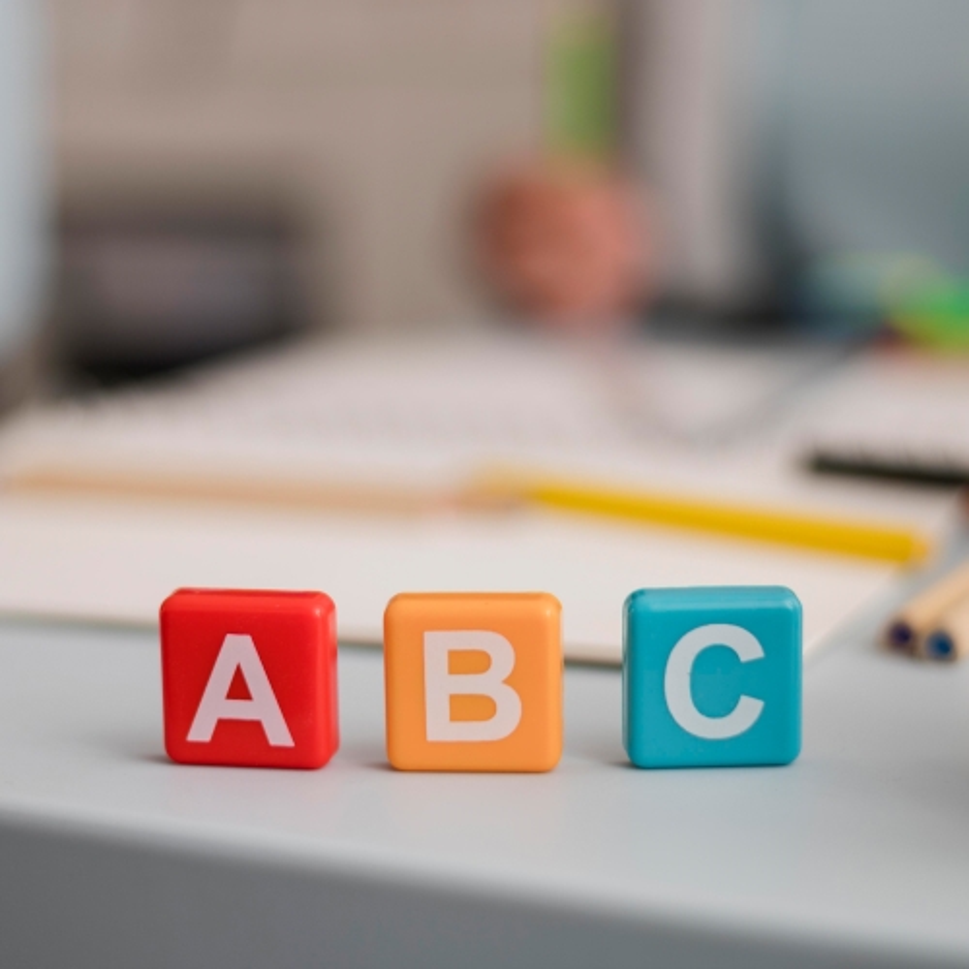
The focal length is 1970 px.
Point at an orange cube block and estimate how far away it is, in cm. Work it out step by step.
Pixel: (473, 681)
Opposite edges: (435, 593), (512, 770)
Size in the image = √((512 − 435)² + (770 − 593)²) = 193 px
Physical size ≈ 3.6 cm
Distance from the camera = focal length × physical size ÷ size in the image = 1970 × 3.6 ÷ 193 = 36.7 cm
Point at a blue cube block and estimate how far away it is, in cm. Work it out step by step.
Pixel: (712, 677)
Opposite edges: (659, 766), (766, 586)
Size in the image = √((766 − 659)² + (766 − 586)²) = 209 px
Physical size ≈ 4.0 cm
Distance from the camera = focal length × physical size ÷ size in the image = 1970 × 4.0 ÷ 209 = 37.7 cm
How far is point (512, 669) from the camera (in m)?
0.373
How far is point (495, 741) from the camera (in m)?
0.373
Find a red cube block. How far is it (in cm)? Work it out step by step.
Pixel: (249, 677)
Opposite edges: (169, 595), (328, 758)
Size in the image = √((328 − 169)² + (758 − 595)²) = 228 px
Physical size ≈ 4.3 cm
Distance from the camera = focal length × physical size ÷ size in the image = 1970 × 4.3 ÷ 228 = 37.2 cm
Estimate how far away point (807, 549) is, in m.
0.520
